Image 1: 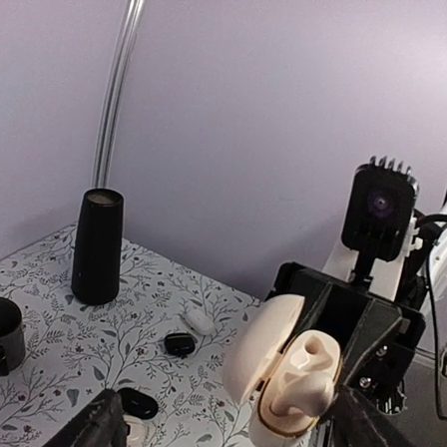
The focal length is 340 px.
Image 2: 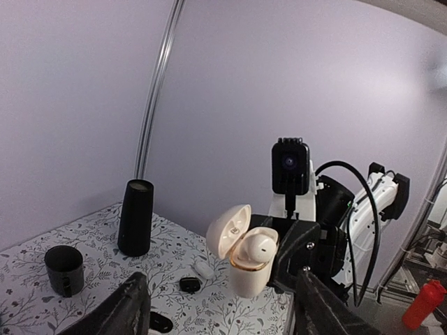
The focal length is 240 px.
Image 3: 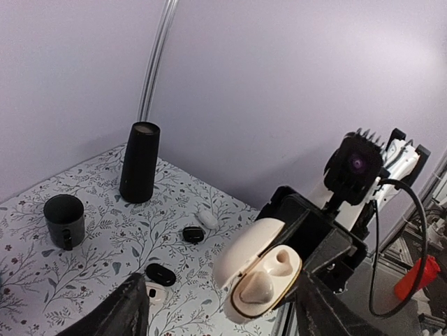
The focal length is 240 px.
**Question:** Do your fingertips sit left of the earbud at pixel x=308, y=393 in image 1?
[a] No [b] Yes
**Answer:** b

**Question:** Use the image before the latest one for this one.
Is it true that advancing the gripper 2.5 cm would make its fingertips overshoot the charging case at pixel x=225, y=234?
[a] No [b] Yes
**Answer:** a

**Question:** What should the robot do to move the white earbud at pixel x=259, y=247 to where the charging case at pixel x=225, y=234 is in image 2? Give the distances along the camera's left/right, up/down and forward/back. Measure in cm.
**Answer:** Left by 1.6 cm, up by 0.3 cm, forward by 1.4 cm.

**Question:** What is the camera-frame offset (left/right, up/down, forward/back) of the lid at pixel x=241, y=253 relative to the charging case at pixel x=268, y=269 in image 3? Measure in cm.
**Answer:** Left by 1.6 cm, up by 1.5 cm, back by 1.2 cm.

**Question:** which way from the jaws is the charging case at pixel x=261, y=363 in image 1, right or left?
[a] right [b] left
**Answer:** a

